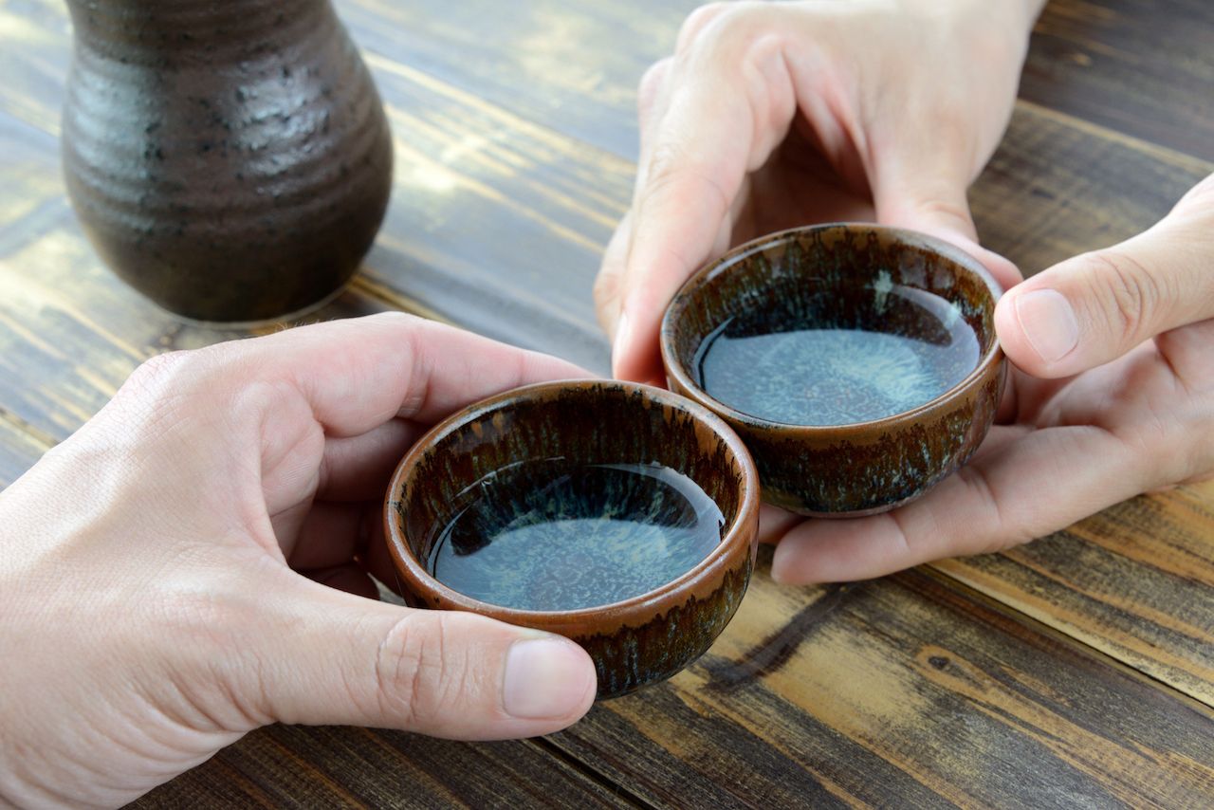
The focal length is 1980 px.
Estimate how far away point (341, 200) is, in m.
0.435
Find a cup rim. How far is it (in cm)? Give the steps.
Pixel: (595, 611)
Endpoints: (384, 527), (755, 487)
Apparent size = √((755 − 384)² + (527 − 487)²) = 373 px
True size ≈ 6.0 cm
Distance = focal length × true size / apparent size = 1980 × 6.0 / 373 = 31.8 cm
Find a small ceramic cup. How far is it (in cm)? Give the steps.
Pixel: (588, 438)
Endpoints: (413, 450), (748, 570)
Apparent size = √((748 − 413)² + (570 − 450)²) = 356 px
True size ≈ 6.2 cm
Distance = focal length × true size / apparent size = 1980 × 6.2 / 356 = 34.5 cm
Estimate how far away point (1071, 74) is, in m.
0.500
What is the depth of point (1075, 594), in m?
0.361
